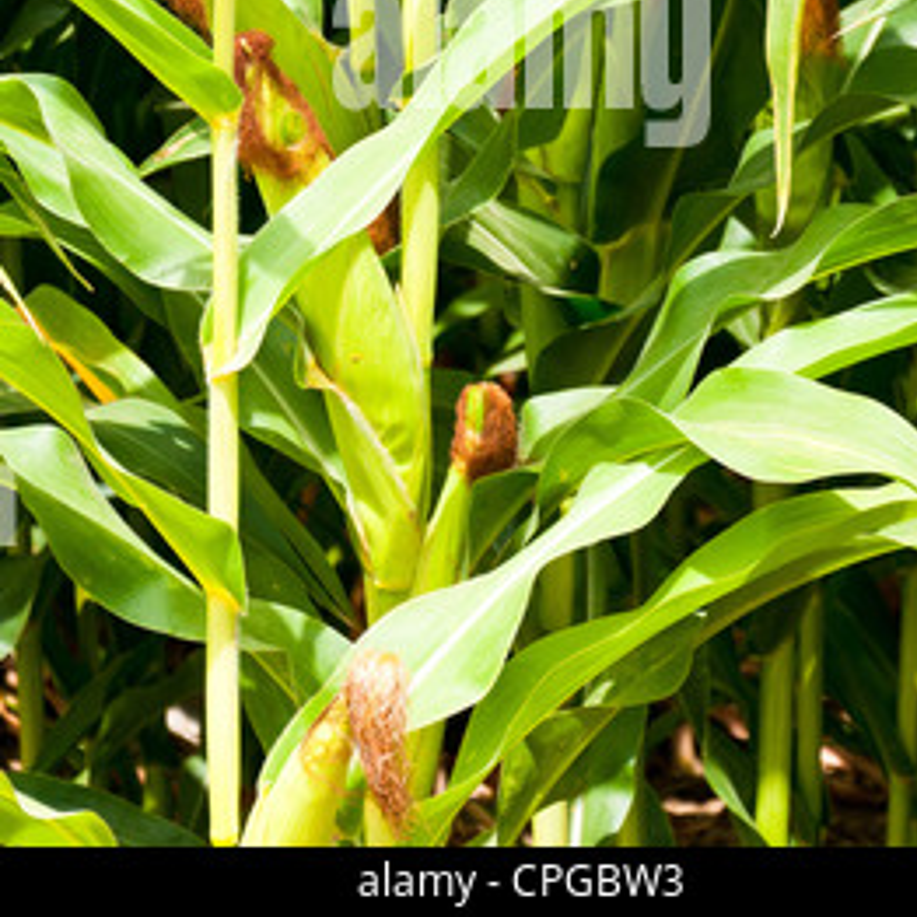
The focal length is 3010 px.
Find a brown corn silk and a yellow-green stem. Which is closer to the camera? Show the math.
Brown corn silk: at (383, 733), depth ≈ 137.9 cm
Yellow-green stem: at (775, 726), depth ≈ 177.9 cm
Comparison: 137.9 < 177.9
Closer: brown corn silk
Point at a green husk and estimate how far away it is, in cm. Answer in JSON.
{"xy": [309, 785], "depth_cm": 144.6}
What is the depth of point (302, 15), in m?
1.573
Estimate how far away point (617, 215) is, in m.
1.671
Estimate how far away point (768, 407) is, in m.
1.404
